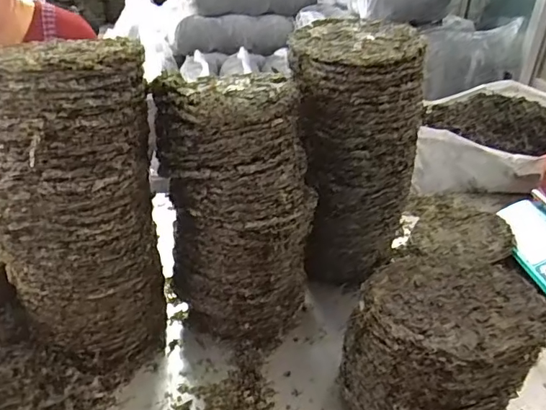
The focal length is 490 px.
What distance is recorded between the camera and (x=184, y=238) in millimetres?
724

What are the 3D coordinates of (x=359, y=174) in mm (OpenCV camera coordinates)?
(136, -47, 772)

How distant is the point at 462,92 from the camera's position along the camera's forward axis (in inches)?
69.96

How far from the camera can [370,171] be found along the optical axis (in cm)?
77.3

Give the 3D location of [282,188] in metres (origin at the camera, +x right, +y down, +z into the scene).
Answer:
(0.013, -0.022, 0.660)

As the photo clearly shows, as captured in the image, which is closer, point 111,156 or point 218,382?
point 111,156

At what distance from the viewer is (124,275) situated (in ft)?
2.155

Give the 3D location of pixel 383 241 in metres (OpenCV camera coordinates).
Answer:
(0.204, 0.067, 0.901)

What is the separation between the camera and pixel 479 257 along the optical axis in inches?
39.39

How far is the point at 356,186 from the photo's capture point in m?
0.785

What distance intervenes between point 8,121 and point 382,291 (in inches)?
18.64

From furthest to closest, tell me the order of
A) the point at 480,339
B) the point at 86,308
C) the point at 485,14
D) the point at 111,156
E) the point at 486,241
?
the point at 485,14 > the point at 486,241 > the point at 86,308 > the point at 111,156 > the point at 480,339

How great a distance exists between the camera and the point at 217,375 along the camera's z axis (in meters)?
0.712

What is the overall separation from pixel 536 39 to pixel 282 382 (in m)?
1.914

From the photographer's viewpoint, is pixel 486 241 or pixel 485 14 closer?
pixel 486 241

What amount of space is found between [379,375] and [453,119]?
4.024ft

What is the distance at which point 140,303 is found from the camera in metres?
0.705

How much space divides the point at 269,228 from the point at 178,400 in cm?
27.5

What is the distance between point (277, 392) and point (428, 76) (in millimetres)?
1703

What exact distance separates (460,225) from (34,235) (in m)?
0.889

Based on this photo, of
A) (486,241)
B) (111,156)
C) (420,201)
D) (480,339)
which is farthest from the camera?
(420,201)

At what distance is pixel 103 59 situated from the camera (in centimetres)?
56.0

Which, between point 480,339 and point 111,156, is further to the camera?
point 111,156
